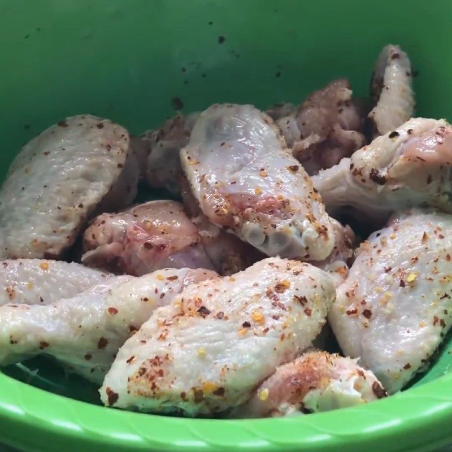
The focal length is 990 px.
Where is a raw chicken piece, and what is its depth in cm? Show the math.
Position in the image: (221, 339)
Opposite edges: (104, 401), (329, 279)
Span in pixels = sqrt((329 - 104)^2 + (401 - 279)^2) = 256 px
True span: about 9.0 cm
Distance = focal length * true span / span in pixels = 990 * 9.0 / 256 = 34.8 cm
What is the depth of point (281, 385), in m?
0.339
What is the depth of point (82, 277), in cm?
41.0
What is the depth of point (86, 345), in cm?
37.3
